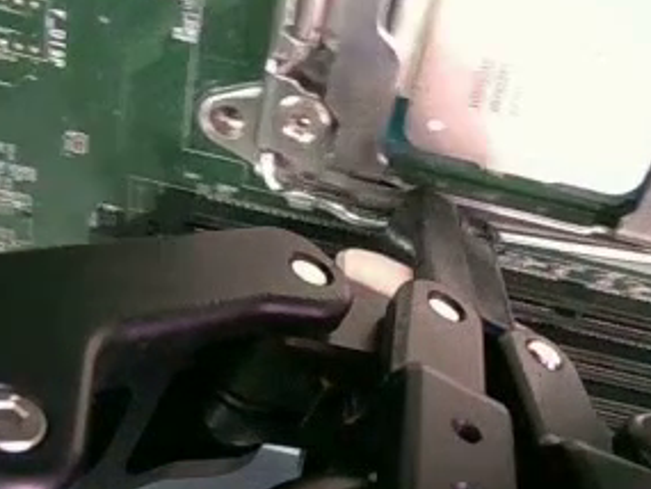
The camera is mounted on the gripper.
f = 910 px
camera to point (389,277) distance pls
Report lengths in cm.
12.8 centimetres
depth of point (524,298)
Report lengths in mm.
165 millimetres
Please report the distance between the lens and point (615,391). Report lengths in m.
0.173 metres
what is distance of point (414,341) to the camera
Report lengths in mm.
106 millimetres
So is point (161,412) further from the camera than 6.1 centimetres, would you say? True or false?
true
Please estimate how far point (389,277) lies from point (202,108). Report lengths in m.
0.048 metres
